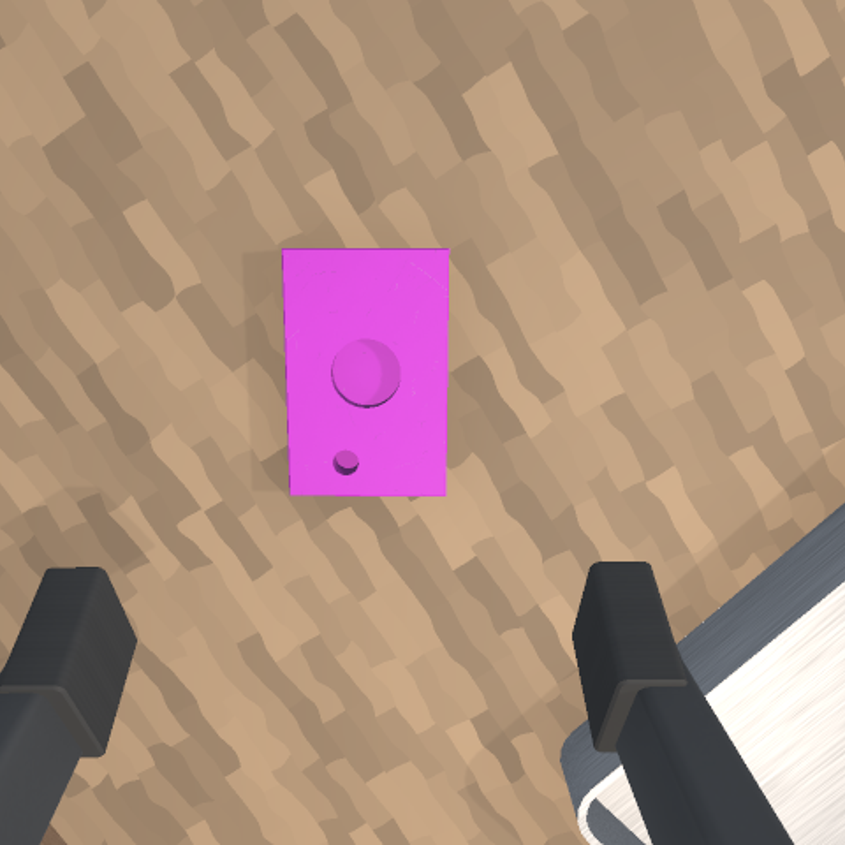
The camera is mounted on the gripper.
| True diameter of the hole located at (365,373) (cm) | 2 |
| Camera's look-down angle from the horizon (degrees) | 78 |
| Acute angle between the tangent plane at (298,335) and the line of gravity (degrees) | 90 |
